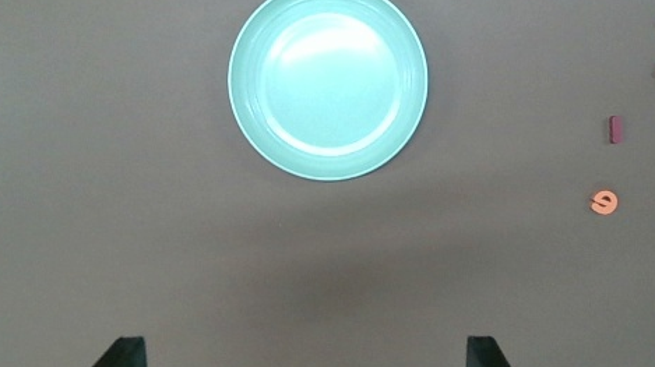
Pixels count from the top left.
<question>Looking down the gripper's axis, how far ahead of the tips is the plate at [327, 62]?</question>
<answer>39.9 centimetres.</answer>
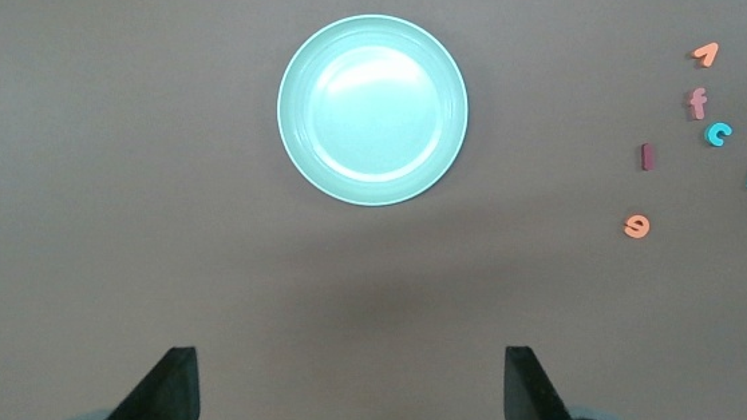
<question>Looking down the gripper's axis, how far ahead of the tips is the plate at [371, 96]?</question>
<answer>40.1 centimetres.</answer>
